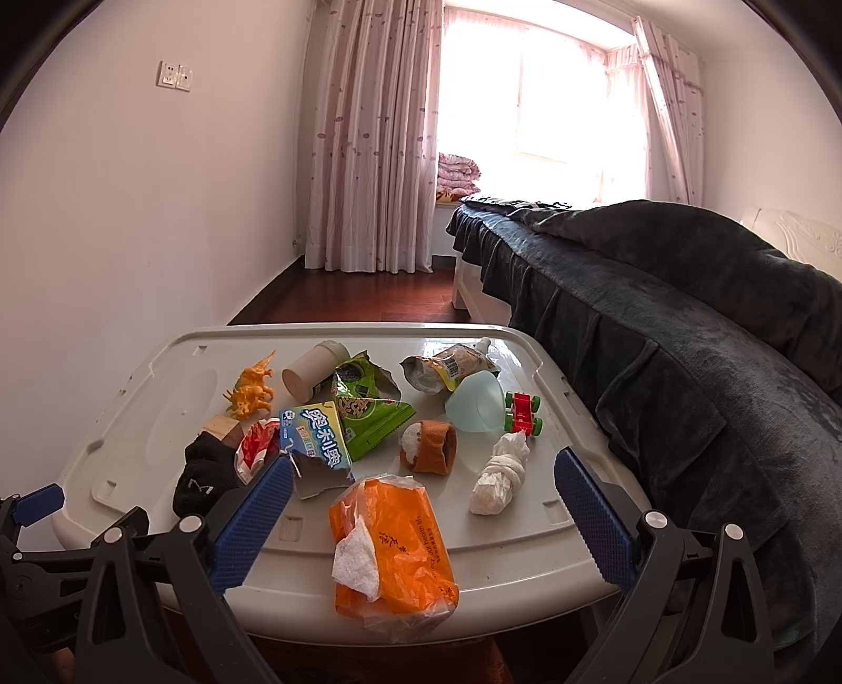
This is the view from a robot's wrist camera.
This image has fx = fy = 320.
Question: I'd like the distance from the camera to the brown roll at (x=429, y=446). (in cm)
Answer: 27.5 cm.

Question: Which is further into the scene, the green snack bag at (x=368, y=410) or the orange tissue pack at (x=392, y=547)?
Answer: The green snack bag.

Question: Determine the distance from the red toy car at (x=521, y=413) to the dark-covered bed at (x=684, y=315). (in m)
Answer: 0.241 m.

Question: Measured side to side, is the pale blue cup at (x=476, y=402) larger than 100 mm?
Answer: No.

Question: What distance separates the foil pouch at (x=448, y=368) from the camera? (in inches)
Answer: 13.6 in.

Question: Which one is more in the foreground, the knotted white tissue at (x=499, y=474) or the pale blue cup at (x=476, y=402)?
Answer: The knotted white tissue.

